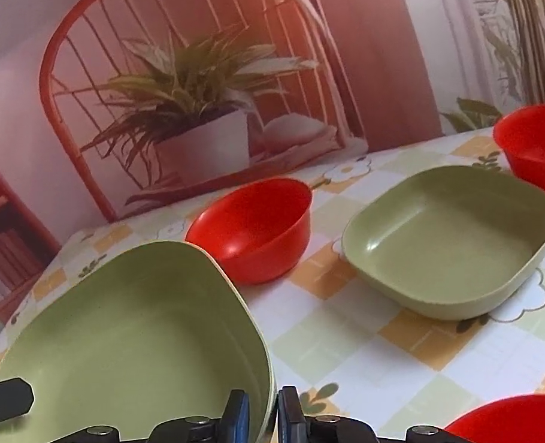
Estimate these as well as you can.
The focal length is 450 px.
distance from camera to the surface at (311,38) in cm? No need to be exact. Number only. 57
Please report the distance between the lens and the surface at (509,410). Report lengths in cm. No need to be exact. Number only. 16
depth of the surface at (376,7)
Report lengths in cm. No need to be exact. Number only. 54
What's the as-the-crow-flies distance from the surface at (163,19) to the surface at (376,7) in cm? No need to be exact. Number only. 28
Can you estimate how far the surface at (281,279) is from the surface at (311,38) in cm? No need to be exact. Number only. 35
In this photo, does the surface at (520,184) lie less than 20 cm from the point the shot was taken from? No
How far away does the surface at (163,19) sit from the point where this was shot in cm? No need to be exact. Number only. 54
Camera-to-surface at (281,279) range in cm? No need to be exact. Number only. 38
